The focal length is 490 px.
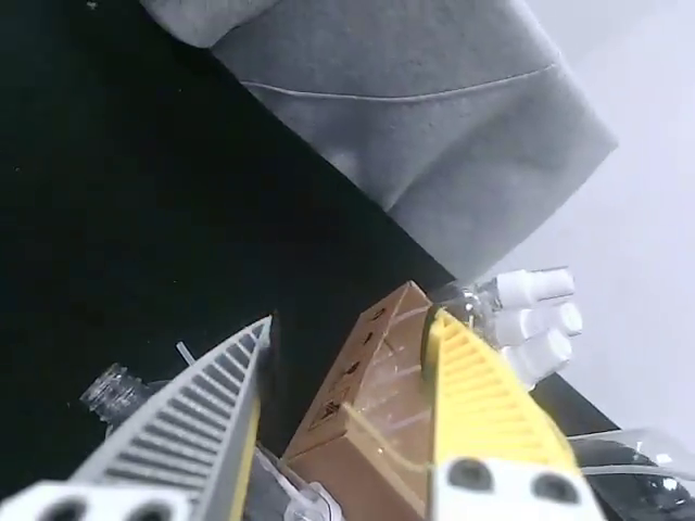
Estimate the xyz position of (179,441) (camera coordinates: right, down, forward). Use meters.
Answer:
(-0.027, 0.033, 0.086)

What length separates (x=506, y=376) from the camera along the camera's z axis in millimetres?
104

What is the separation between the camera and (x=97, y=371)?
0.711 ft

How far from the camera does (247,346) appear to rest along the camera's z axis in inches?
4.49

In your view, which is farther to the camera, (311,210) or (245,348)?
(311,210)

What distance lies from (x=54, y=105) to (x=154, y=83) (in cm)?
8.9

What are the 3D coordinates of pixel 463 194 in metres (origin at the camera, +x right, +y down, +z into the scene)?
(0.126, -0.060, 0.491)

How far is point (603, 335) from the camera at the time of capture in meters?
0.707

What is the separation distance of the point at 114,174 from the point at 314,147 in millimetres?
218

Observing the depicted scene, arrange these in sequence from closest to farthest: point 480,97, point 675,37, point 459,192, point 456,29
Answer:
point 456,29 → point 480,97 → point 459,192 → point 675,37

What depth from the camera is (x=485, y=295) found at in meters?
0.301

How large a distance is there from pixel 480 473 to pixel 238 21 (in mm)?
372

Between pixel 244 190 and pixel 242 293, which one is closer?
pixel 242 293

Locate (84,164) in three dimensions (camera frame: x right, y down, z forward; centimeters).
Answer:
(-14.0, -5.0, 27.4)

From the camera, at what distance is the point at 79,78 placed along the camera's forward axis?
30.6 centimetres

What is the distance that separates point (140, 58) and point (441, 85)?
8.92 inches

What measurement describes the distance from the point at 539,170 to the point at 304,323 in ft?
0.949

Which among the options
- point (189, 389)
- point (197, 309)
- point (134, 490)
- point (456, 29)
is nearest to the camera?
point (134, 490)

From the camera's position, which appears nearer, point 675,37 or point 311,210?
point 311,210

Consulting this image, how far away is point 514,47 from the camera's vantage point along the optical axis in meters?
0.357

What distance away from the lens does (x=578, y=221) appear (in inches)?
29.89

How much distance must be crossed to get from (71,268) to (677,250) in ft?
2.422

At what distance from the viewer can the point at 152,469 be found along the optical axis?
0.261ft
